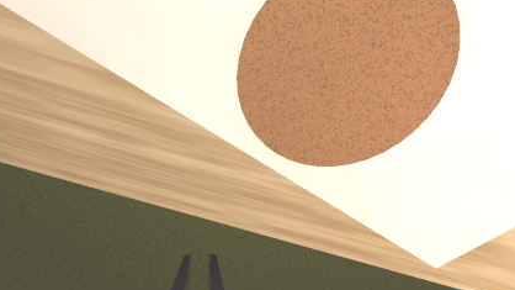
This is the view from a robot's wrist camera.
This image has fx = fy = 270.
My hand camera: how far up or down to the coaster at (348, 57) from my aim?
[a] 10.7cm up [b] 10.7cm down
Answer:
[a] 10.7cm up
Next target the point at (227, 221): what gripper-frame move gets the fingertips there?
Answer:
1.6cm right, 0.6cm up, 2.4cm forward
Sideways move to line up with the coaster, please.
[a] 6.3cm right [b] 6.3cm left
Answer:
[a] 6.3cm right
Q: in the tool frame, how should the end effector translate to align with the point at (244, 10)?
[a] 2.2cm right, 12.4cm down [b] 2.2cm right, 12.4cm up [c] 2.2cm left, 12.4cm down [d] 2.2cm left, 12.4cm up
Answer:
[b] 2.2cm right, 12.4cm up
How far is it, along the gripper's heading, from the fingertips to the point at (244, 10)?
Answer:
0.9cm
